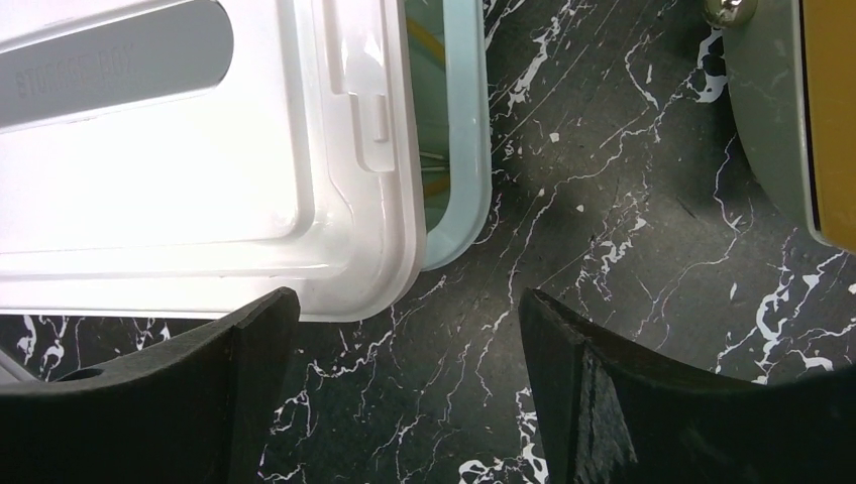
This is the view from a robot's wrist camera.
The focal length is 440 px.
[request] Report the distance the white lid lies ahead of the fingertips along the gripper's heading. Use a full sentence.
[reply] The approach depth from the fingertips to the white lid is about 53 mm.
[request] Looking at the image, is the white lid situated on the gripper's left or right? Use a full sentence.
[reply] From the hand's current position, the white lid is to the left.
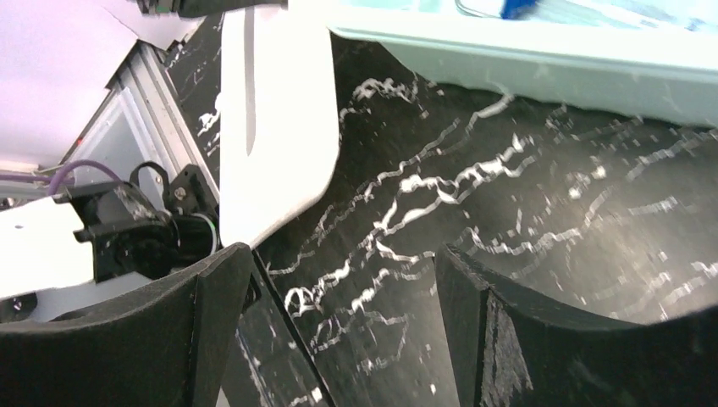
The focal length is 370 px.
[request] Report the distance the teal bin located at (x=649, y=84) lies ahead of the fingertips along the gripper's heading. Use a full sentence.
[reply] The approach depth from the fingertips to the teal bin is about 88 mm.
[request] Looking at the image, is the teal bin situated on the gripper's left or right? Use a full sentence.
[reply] From the hand's current position, the teal bin is to the right.
